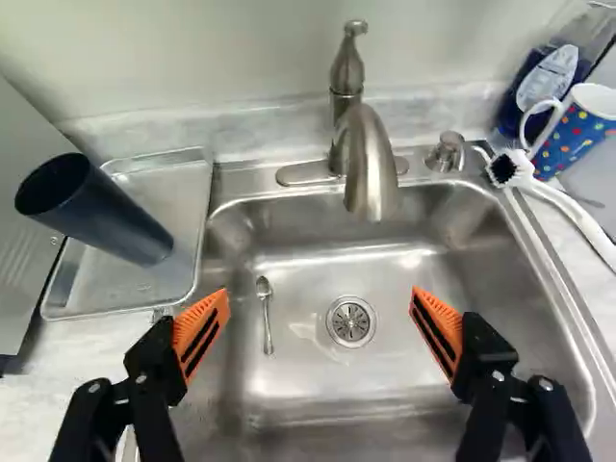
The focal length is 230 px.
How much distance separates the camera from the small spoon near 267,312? 541 mm or so.
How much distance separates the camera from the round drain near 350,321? 529 mm or so.
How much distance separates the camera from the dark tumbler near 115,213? 278 mm or so.
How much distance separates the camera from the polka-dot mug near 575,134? 333 mm or so.
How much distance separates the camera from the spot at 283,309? 545 mm or so.
